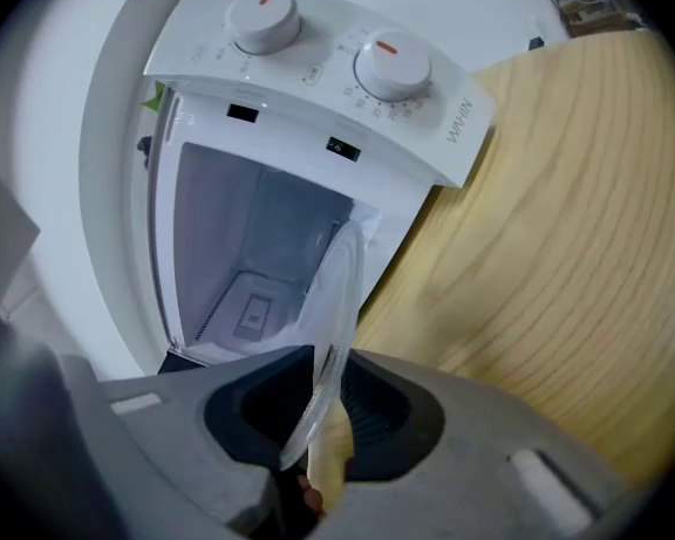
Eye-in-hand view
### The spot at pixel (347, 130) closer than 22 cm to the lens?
Yes

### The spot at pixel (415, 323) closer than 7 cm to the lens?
No

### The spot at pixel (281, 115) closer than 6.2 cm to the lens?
No

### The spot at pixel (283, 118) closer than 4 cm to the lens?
No

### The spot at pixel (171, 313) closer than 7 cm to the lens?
No

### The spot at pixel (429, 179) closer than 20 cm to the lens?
Yes

